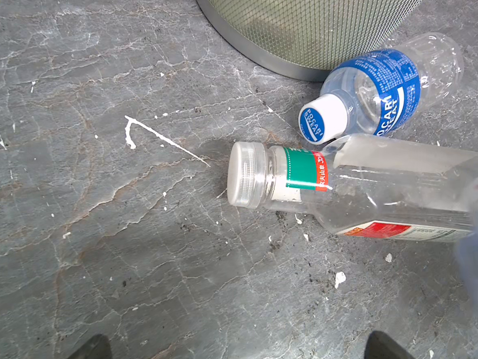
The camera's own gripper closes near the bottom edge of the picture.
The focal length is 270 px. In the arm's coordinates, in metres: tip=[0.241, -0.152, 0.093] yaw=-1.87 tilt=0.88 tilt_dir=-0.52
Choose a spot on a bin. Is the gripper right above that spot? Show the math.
Bin: at (313, 13)
Going straight down, the gripper lands at: (203, 337)
Error right in the image ≈ 0.062 m
Error up in the image ≈ 0.200 m
Image right, in the arm's axes = (cos(yaw), sin(yaw)) = (cos(-1.87), sin(-1.87)) = (-0.295, -0.956)
Image up, in the arm's axes = (-sin(yaw), cos(yaw)) = (0.956, -0.295)
Move = error right × image right + error up × image up = 0.062 × (-0.295, -0.956) + 0.200 × (0.956, -0.295) = (0.173, -0.118) m
New position = tip + move = (0.241, -0.152) + (0.173, -0.118) = (0.414, -0.270) m
Length of the move = √(0.173² + (-0.118)²) = 0.209 m
Lined up (within 0.02 m)? 0.209 ≥ 0.02, so no
